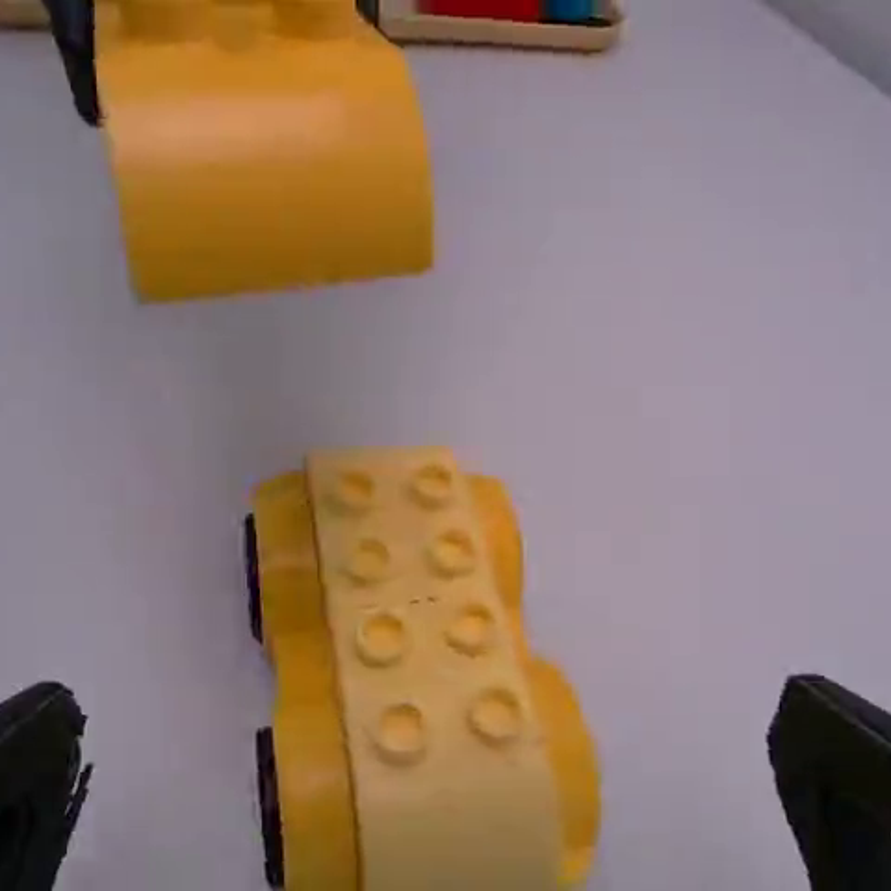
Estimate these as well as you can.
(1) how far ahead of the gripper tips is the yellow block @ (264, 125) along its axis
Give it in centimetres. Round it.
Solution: 1 centimetre.
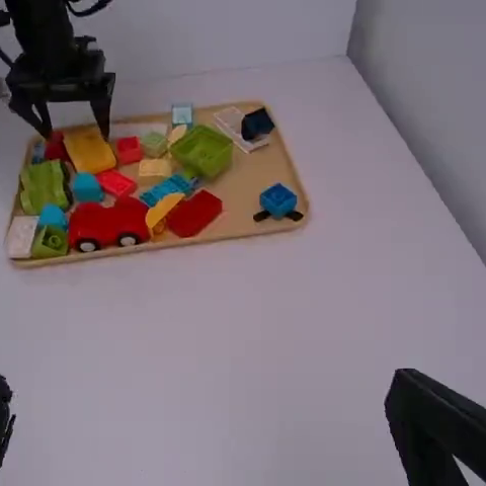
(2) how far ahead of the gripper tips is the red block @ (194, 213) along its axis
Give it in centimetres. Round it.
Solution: 38 centimetres.
